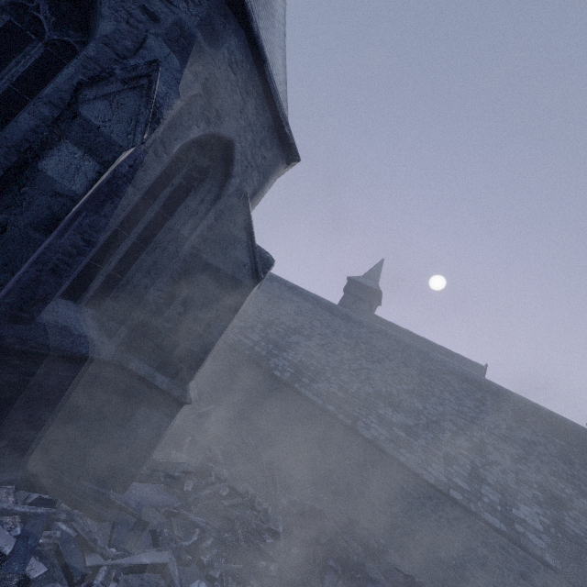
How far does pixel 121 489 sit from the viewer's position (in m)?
4.82

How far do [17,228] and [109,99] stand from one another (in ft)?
4.55

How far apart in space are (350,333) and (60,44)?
1789 cm

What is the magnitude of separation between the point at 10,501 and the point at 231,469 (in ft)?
17.0

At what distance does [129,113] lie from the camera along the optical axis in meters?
2.74

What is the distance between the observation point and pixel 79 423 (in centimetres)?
489

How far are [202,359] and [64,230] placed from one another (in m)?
2.93

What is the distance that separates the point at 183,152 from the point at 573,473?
19.1 m

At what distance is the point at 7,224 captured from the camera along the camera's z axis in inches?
95.8

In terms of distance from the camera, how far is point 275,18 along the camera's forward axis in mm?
6012

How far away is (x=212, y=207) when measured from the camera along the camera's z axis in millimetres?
5379

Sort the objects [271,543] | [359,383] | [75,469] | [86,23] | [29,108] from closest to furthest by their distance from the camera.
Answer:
[29,108], [86,23], [75,469], [271,543], [359,383]

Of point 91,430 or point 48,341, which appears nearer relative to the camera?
point 48,341

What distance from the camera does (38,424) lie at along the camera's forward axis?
4.35 metres

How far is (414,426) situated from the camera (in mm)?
13320

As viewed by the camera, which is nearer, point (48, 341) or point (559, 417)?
point (48, 341)

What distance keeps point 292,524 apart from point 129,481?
5.15m

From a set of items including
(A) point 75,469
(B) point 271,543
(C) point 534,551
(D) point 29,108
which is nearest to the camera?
(D) point 29,108

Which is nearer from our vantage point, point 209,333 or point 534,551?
point 209,333

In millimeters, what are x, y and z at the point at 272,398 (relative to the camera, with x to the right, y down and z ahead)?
(-999, 5082, 14203)

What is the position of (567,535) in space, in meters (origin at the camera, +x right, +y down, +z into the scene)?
(9.74, 8.60, 10.45)

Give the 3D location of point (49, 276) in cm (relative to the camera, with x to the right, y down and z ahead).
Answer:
(-293, -20, 354)

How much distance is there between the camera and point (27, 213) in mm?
2490
